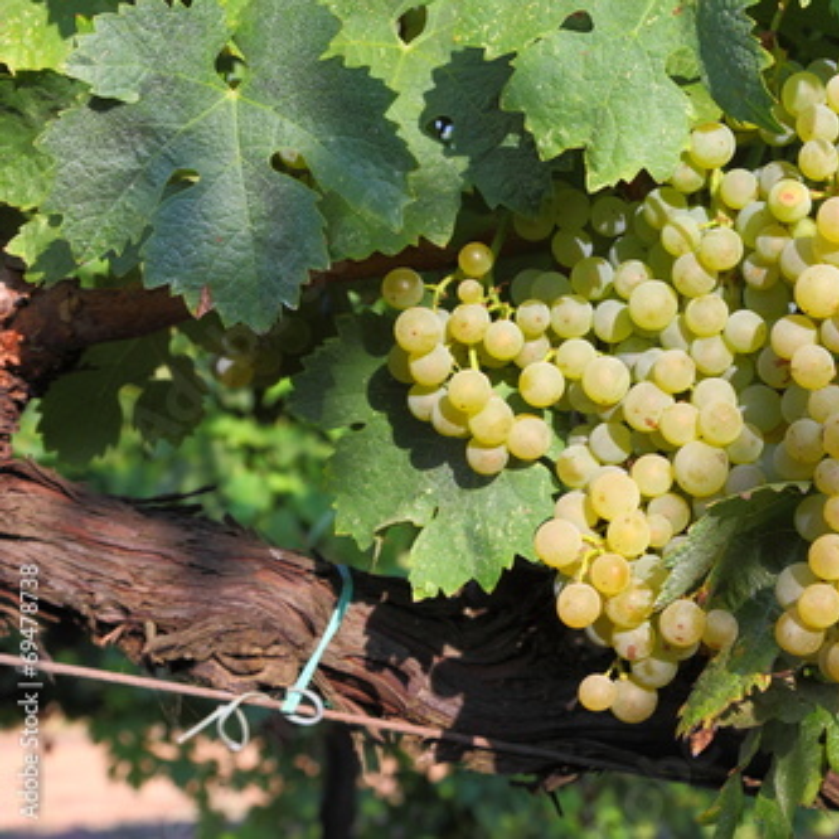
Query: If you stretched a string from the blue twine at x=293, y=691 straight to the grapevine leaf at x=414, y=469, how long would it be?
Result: 9.5 cm.
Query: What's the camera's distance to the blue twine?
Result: 73.8 cm.
